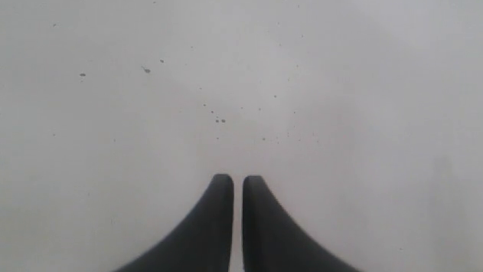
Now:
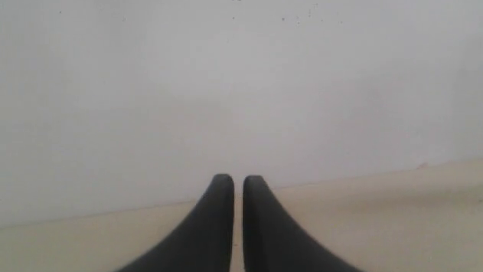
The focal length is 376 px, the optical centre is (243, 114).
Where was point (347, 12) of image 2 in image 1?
[323, 132]
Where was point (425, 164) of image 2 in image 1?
out of view
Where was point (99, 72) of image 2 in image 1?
[88, 196]
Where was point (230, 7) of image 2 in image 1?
[215, 130]
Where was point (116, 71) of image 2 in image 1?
[105, 194]
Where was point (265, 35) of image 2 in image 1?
[248, 155]
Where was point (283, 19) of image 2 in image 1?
[265, 140]
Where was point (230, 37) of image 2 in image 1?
[216, 158]
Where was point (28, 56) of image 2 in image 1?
[20, 183]
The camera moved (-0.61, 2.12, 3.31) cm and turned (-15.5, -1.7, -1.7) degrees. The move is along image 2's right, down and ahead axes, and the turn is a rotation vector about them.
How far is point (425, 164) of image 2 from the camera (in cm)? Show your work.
In image 1: out of view, so can't triangulate
Estimated depth ≈ 66.1 cm
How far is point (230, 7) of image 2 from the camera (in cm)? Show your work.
In image 1: (215, 130)
Lens distortion: small
Without the rotation = (215, 130) rotated by (15.5, 1.7, 1.7) degrees = (227, 26)
Disparity in y = 26 - 7 = 19 px
Pixels from centre = 26 - 114 = -88 px
Depth = (focal length · move down - pixels from centre · move ahead) / disparity = (376 · 2.12 - (-88) · 3.31) / 19 = (797.12 - (-291.28)) / 19 = 1088.4 / 19 = 57.3 cm
